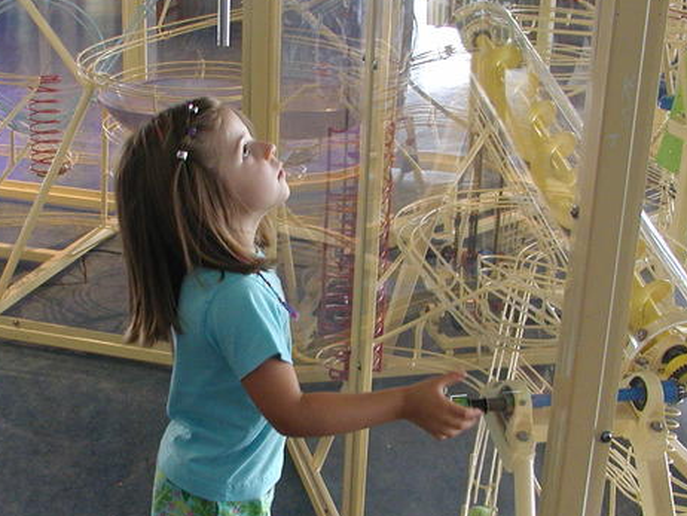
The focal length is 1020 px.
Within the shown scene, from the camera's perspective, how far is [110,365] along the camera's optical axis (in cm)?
257

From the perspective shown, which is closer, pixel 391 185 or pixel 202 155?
pixel 202 155

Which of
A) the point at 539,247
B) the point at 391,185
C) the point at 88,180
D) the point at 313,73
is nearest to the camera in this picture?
the point at 539,247

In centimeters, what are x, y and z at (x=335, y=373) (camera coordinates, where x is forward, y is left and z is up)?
(186, 2, -21)

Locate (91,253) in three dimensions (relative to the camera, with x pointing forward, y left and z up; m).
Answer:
(3.33, 0.83, 0.01)

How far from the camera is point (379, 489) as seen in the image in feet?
5.29

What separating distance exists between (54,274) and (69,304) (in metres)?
0.21

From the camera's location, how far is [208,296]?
1.12 m

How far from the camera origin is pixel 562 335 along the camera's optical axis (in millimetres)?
890

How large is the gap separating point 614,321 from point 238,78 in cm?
171

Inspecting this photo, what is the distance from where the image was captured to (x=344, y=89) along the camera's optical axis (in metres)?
1.72

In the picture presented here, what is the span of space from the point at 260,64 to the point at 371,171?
29.3 inches

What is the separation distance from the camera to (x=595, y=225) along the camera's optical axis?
831 mm

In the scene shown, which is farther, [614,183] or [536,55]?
[536,55]

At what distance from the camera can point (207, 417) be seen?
122 centimetres

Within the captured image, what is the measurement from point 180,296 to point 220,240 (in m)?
0.09

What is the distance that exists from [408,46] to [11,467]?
4.16 feet

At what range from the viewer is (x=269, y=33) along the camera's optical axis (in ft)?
7.11

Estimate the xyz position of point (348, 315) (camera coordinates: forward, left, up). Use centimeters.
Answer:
(176, -1, -10)

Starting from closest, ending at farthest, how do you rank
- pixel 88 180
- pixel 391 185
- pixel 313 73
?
pixel 391 185 < pixel 313 73 < pixel 88 180

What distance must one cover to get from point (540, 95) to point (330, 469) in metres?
1.06

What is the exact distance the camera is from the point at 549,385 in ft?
3.13

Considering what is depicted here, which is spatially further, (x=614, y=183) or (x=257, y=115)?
(x=257, y=115)
